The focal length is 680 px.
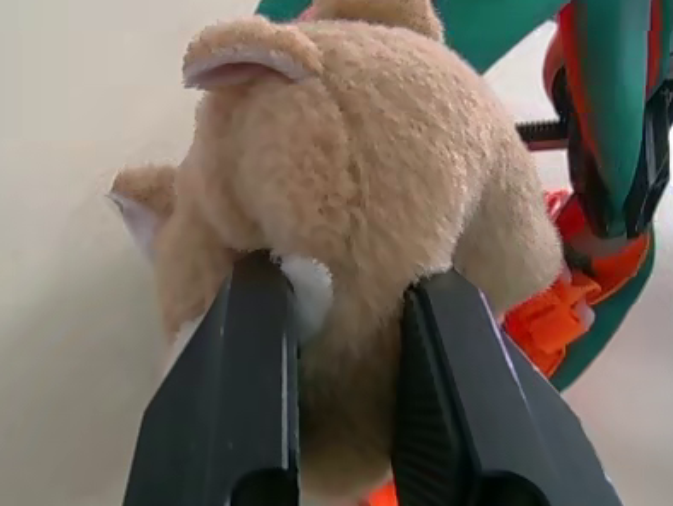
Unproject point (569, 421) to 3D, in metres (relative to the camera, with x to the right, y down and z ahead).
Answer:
(0.023, 0.017, 0.069)

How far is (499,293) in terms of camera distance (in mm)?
113

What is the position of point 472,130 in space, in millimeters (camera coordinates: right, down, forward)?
(19, -18, 98)

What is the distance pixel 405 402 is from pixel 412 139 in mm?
34

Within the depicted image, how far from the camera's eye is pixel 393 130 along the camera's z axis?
90mm

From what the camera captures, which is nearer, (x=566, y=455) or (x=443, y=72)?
(x=566, y=455)

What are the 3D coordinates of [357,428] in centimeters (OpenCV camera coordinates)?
(0.3, 2.2, 8.6)

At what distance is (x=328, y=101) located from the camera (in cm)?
9.1

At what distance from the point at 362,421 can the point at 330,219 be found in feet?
0.08

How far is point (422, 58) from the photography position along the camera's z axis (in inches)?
3.91

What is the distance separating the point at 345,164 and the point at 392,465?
0.128ft

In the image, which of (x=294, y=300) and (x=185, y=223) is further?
(x=185, y=223)

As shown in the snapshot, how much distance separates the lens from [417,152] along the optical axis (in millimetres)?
90

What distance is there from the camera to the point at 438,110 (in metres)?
0.10

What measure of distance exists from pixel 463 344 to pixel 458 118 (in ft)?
0.12

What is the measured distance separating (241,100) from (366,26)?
2.4cm

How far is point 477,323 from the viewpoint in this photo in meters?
0.08

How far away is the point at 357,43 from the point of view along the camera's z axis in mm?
98

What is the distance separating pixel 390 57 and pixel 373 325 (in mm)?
39

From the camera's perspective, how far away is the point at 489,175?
4.06 inches
